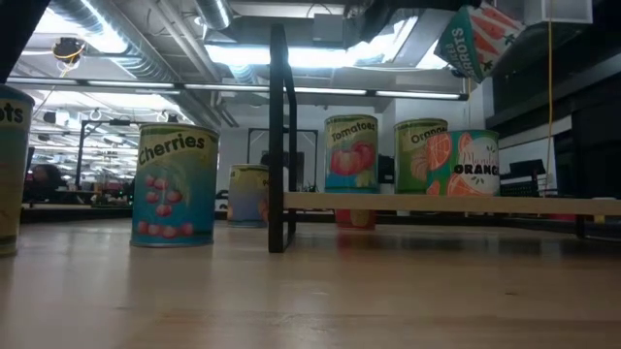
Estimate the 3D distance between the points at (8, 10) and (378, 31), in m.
0.425
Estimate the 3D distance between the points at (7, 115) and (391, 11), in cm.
49.4
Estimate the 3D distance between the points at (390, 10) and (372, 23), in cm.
5.9
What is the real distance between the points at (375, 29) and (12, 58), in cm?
43.6
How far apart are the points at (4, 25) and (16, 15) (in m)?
0.018
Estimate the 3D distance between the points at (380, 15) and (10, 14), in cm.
42.5
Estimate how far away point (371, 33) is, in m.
0.364
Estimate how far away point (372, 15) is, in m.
0.345
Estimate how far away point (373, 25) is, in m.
0.354
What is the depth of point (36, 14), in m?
0.383
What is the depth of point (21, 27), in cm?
37.7
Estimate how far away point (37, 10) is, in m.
0.382
